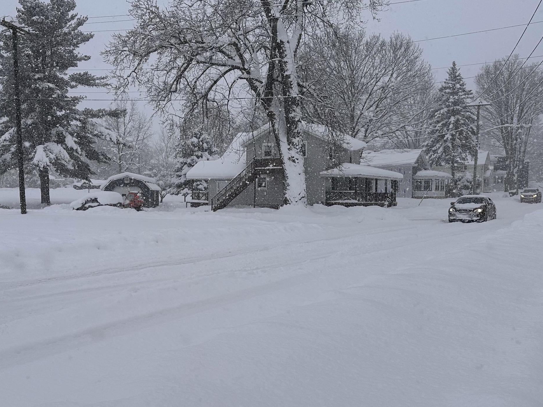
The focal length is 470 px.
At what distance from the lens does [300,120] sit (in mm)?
22266

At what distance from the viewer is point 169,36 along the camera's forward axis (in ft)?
65.2

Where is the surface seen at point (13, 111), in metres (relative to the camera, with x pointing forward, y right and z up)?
(28.74, -16.95, 6.06)

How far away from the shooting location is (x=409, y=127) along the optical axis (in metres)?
50.3

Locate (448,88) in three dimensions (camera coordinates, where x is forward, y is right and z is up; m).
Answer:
(54.58, 19.23, 12.75)

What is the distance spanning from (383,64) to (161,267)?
3441 centimetres

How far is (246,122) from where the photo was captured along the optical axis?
1010 inches

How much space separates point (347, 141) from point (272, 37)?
8.03 m

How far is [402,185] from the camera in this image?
5637 cm

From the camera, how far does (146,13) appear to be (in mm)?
19902

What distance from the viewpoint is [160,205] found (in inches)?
1647

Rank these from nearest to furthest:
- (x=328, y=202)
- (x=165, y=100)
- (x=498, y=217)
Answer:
(x=165, y=100), (x=498, y=217), (x=328, y=202)

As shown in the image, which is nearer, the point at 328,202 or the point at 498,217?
the point at 498,217

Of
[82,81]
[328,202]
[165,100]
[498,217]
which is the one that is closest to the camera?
[165,100]

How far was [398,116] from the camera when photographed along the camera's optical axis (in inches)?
1690

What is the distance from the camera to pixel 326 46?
23.1 m

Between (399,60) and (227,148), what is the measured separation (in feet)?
52.8

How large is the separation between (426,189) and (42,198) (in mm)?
44357

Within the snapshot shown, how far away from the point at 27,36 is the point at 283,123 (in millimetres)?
19648

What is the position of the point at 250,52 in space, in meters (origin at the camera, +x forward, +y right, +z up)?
(21.91, -1.01, 7.12)

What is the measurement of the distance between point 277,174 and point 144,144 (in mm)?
42356

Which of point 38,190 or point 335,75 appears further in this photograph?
point 38,190
